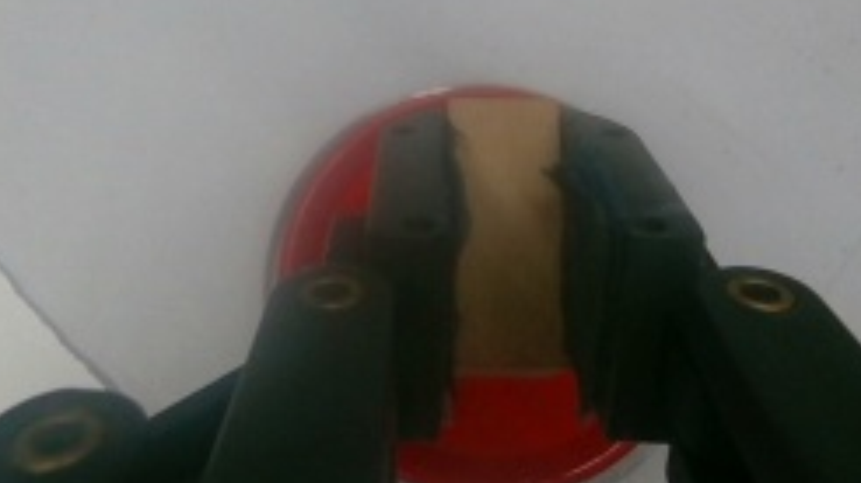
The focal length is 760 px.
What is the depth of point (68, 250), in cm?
14.9
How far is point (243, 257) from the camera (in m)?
0.151
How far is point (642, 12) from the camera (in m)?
0.182
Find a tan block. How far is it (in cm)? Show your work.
Pixel: (505, 232)
Endpoints: (503, 100), (511, 377)
Apparent span = sqrt((511 - 503)^2 + (377 - 100)^2) = 277 px
Actual span ≈ 3.7 cm
Depth = focal length * actual span / apparent span = 760 * 3.7 / 277 = 10.2 cm
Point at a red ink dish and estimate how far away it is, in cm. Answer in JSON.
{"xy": [505, 442], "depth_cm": 12.7}
